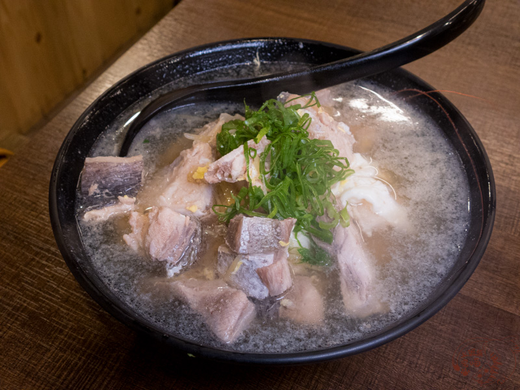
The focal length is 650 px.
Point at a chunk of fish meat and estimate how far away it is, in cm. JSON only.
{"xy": [355, 273], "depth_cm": 28.6}
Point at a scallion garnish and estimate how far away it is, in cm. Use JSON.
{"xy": [287, 172], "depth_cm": 29.7}
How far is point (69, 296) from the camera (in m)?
0.303
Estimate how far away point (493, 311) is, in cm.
29.9
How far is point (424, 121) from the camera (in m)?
0.343
